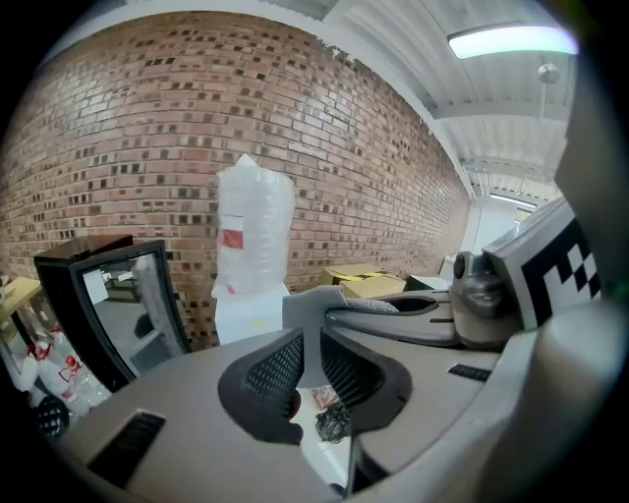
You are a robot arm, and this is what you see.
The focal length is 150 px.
The spot at pixel (396, 140) or the spot at pixel (437, 142): which one is farther away from the camera?
A: the spot at pixel (396, 140)
B: the spot at pixel (437, 142)
=> B: the spot at pixel (437, 142)
Work out how far the spot at pixel (324, 247) is from the camera's viewpoint.
A: 164 cm
B: 101 cm
=> B: 101 cm
nearer the camera? the spot at pixel (258, 148) or the spot at pixel (402, 262)
A: the spot at pixel (258, 148)
B: the spot at pixel (402, 262)
=> A: the spot at pixel (258, 148)
Estimate how far from the lens the spot at pixel (384, 264) is.
A: 297 cm
B: 146 cm
C: 72 cm
=> B: 146 cm
Estimate depth: the spot at pixel (367, 241).
A: 317 cm
B: 197 cm
C: 122 cm
D: 511 cm
=> C: 122 cm
